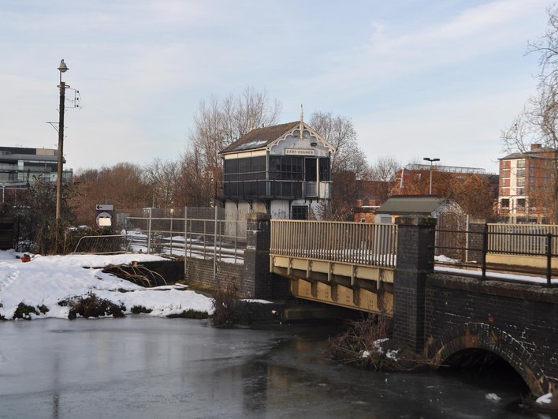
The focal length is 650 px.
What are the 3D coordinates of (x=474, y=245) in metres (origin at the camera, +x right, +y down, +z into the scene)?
(6.74, 1.25, 22.48)

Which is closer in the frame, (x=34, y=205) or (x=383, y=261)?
(x=383, y=261)

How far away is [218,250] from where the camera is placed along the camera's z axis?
1032 inches

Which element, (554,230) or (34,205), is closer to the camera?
(554,230)

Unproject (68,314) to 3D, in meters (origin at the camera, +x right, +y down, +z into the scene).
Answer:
(-6.80, 3.38, 21.14)

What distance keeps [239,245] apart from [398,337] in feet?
45.5

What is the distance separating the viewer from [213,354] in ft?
51.7

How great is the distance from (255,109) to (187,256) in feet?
120

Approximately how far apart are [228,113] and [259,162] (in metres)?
19.3

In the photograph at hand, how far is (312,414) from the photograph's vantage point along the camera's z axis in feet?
35.9

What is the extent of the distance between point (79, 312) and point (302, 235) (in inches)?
307

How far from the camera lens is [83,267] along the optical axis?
25.4m

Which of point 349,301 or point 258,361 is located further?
point 349,301

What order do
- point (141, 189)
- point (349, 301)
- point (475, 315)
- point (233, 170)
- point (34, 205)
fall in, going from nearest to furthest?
point (475, 315)
point (349, 301)
point (34, 205)
point (233, 170)
point (141, 189)

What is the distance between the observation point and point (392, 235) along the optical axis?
15.9m

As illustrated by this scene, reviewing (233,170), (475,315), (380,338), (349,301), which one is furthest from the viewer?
(233,170)

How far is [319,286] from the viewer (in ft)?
67.5

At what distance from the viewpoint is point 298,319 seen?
21.2 meters

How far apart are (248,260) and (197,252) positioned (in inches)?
227

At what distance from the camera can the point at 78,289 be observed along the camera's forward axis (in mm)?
22848

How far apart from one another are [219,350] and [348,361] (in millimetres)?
3364

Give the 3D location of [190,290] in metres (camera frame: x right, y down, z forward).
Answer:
(-3.38, 3.10, 24.98)

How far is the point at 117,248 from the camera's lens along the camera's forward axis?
30164 millimetres
